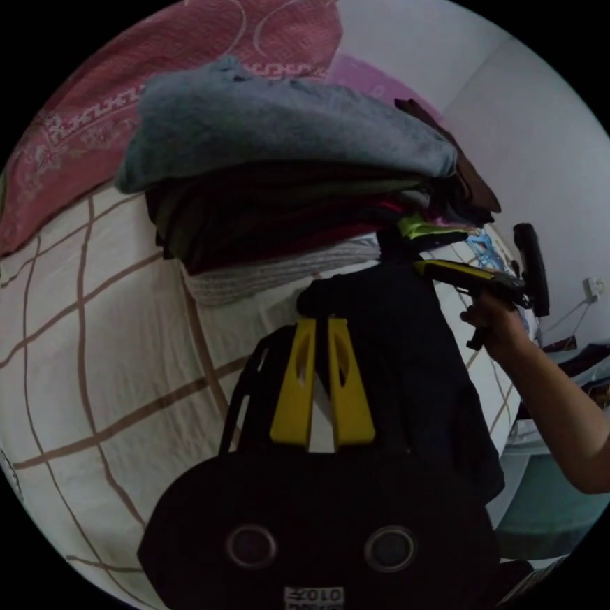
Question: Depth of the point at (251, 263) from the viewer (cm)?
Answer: About 24.5cm from the camera.

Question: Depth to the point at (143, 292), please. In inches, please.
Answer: The depth is 10.2in.

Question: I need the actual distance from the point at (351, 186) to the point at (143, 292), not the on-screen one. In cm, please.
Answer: About 33.1cm apart.

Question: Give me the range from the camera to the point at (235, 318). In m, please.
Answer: Depth: 0.283m.

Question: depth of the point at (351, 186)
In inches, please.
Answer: Depth: 6.3in.

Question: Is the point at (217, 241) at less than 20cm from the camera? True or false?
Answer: True

